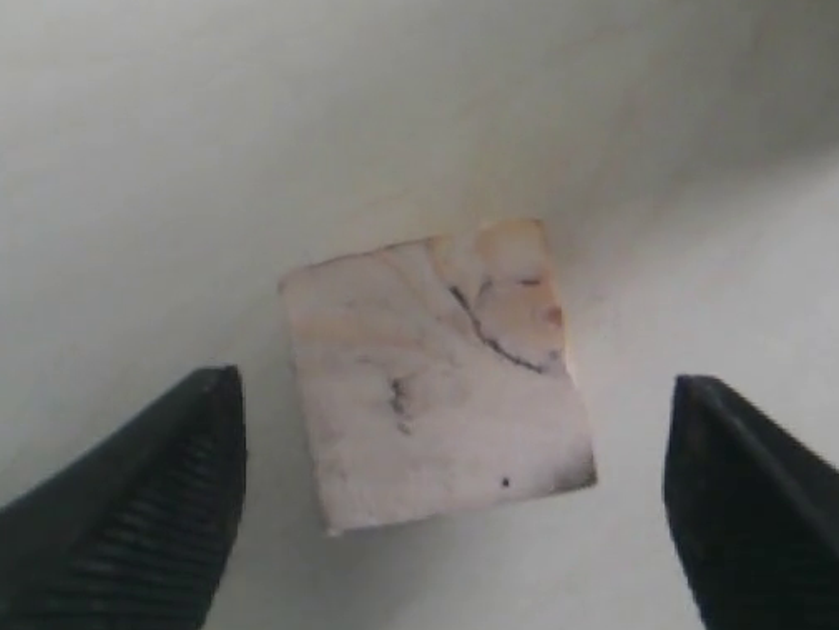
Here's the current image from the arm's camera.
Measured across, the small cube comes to 37 millimetres.
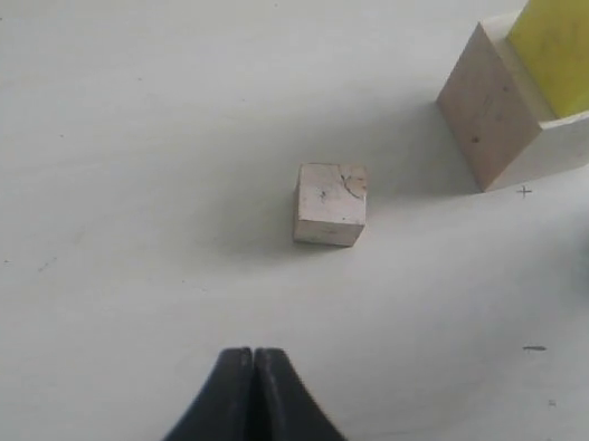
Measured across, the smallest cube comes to 42 millimetres.
